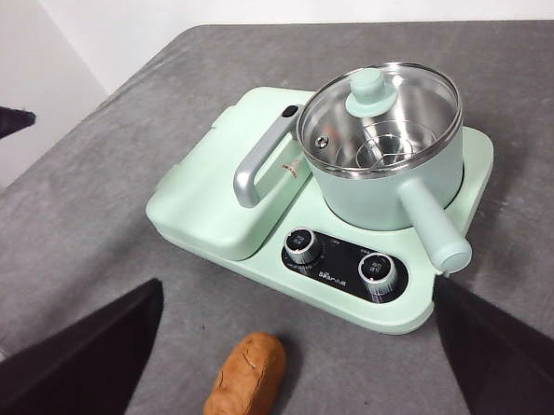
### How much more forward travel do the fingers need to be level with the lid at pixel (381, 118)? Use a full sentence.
Along the gripper's pointing direction, the lid at pixel (381, 118) lies ahead of the fingertips by 30.6cm.

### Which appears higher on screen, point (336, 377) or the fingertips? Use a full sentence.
The fingertips are higher in the camera image.

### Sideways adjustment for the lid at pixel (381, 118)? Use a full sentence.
To be in line with the lid at pixel (381, 118), the fingertips should slide 8.3cm to the right.

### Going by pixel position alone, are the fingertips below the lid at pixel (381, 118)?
Yes.

